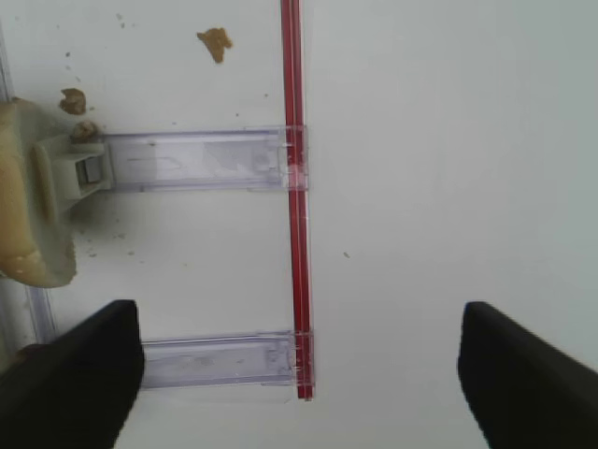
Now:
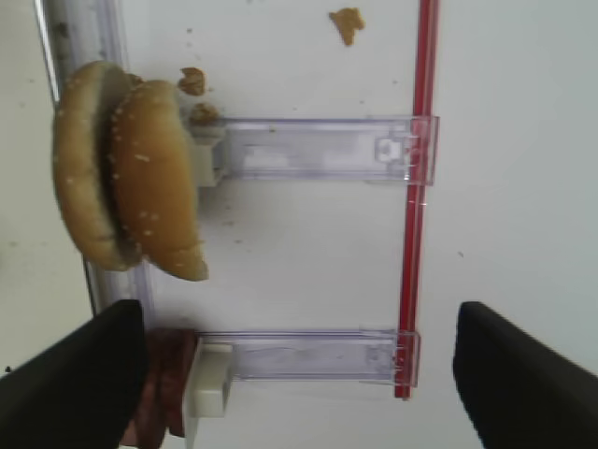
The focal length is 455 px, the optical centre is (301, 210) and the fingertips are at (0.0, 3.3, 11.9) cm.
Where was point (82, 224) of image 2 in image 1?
out of view
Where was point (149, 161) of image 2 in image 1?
out of view
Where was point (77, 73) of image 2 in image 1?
out of view
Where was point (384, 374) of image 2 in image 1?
[285, 375]
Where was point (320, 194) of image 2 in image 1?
[204, 203]
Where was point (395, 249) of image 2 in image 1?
[282, 252]
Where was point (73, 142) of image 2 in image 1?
out of view
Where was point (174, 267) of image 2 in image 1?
[16, 274]
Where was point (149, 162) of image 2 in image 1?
out of view
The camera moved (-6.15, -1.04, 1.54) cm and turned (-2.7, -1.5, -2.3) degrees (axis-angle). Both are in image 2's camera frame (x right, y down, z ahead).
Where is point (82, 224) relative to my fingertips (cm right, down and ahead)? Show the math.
Same point in image 1: out of view, so can't triangulate
Estimated depth ~ 16.9 cm
Right of the camera = (x - centre x) * depth / focal length = (82 - 301) * 16.9 / 455 = -8.1 cm
Down from the camera = (y - centre y) * depth / focal length = (224 - 210) * 16.9 / 455 = 0.5 cm
From the fingertips = (right, down, depth) - fingertips = (-8.1, 0.5, 16.9) - (0.0, 3.3, 11.9) = (-8.1, -2.8, 5.0) cm
Between the fingers? no
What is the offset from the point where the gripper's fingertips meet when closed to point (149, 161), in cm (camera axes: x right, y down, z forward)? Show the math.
Same point in image 1: out of view, so can't triangulate
Estimated depth ~ 16.4 cm
Right of the camera = (x - centre x) * depth / focal length = (149 - 301) * 16.4 / 455 = -5.5 cm
Down from the camera = (y - centre y) * depth / focal length = (161 - 210) * 16.4 / 455 = -1.8 cm
From the fingertips = (right, down, depth) - fingertips = (-5.5, -1.8, 16.4) - (0.0, 3.3, 11.9) = (-5.5, -5.1, 4.5) cm
Between the fingers? no
